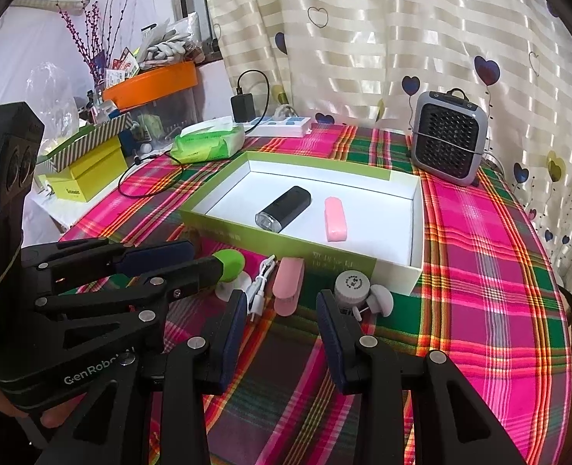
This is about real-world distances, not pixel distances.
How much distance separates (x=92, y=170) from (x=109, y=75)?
1.011ft

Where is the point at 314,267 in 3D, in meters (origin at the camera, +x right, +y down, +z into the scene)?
(0.024, 0.030, 0.202)

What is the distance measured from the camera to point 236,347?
8.4cm

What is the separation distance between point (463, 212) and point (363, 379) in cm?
29.2

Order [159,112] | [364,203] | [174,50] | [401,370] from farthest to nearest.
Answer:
[159,112], [174,50], [364,203], [401,370]

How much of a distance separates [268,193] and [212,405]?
0.247 metres

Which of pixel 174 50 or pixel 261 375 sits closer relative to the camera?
pixel 261 375

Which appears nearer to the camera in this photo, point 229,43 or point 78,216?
point 78,216

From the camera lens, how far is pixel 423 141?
0.303 meters

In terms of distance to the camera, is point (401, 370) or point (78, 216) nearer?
point (401, 370)

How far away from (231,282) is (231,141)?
28.1cm

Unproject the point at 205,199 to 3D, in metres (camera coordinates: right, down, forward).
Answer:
(-0.098, -0.040, 0.275)

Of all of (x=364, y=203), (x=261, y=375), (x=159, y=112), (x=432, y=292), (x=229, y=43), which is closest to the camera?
(x=261, y=375)

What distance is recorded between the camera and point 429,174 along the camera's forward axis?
32.5cm

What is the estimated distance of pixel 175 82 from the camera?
46.4cm

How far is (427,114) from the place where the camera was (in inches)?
10.89

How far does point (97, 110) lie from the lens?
0.469 meters

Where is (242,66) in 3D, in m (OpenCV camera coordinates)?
(-0.103, -0.411, 0.476)

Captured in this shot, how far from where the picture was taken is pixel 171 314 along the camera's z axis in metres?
0.181

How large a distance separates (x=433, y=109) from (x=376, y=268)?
0.269 metres

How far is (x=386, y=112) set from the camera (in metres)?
0.441

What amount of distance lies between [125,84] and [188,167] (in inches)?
12.98

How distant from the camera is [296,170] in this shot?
1.045ft
